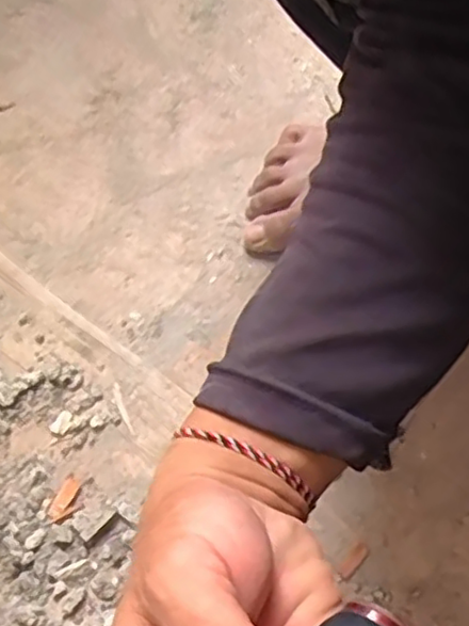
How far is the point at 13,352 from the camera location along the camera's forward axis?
0.52m

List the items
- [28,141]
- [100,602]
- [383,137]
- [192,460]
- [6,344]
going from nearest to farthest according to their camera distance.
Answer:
[192,460] < [383,137] < [100,602] < [6,344] < [28,141]

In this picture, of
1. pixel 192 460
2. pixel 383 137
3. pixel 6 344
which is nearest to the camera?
pixel 192 460

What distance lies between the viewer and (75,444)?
49.3cm

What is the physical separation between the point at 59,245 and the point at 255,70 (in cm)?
22.1

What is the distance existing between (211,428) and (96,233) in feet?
1.08

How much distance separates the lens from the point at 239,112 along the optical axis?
0.60 meters

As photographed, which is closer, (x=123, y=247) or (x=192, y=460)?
(x=192, y=460)

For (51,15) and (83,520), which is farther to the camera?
(51,15)

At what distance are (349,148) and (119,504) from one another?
29.5 centimetres

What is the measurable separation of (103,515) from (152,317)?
151 millimetres

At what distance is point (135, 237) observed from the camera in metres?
0.56

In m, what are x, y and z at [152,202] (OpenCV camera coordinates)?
(-0.064, -0.085, 0.568)

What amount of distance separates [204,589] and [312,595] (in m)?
0.06

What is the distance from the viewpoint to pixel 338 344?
0.27 m

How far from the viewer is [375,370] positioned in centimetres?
26.8

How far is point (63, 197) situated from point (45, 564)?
27.9 centimetres

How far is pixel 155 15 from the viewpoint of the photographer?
0.63 meters

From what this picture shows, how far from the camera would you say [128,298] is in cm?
53.8

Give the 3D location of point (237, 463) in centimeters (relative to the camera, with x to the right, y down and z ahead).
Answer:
(0.1, 5.4, 25.1)

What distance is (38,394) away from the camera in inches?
19.86

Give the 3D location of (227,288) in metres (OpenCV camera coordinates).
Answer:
(-0.006, -0.017, 0.545)
